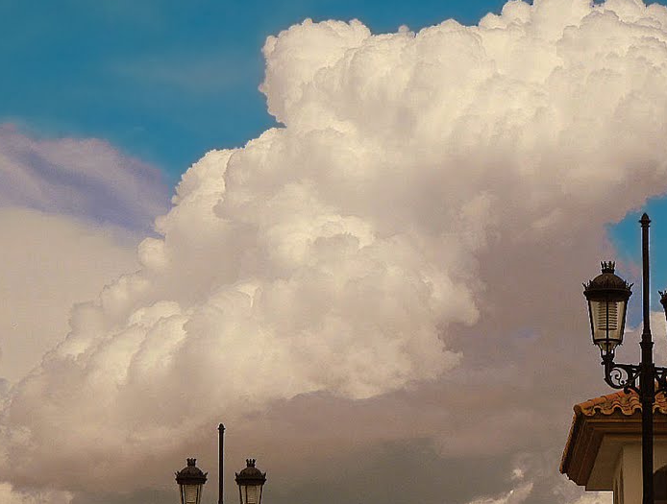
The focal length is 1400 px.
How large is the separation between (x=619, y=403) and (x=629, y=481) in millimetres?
1138

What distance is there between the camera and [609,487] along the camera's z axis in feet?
73.2

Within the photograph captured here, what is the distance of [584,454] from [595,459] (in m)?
0.19

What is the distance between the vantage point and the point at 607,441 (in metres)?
19.1

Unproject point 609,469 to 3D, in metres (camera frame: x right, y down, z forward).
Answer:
(4.18, 3.30, 21.16)

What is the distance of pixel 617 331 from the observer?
14131 millimetres

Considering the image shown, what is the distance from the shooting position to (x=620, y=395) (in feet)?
62.9

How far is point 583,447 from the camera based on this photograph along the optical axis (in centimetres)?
2003

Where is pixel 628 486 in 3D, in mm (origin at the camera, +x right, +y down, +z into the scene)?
(4016, 3198, 19064)

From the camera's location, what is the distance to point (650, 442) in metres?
13.5

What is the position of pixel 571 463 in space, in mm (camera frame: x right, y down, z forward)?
(3605, 3206, 21181)

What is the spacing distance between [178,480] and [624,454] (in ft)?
20.8

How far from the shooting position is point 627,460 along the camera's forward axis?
19149 mm

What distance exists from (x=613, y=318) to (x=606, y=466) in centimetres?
731

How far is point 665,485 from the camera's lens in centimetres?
2041

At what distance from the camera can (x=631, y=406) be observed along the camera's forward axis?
18.8 meters
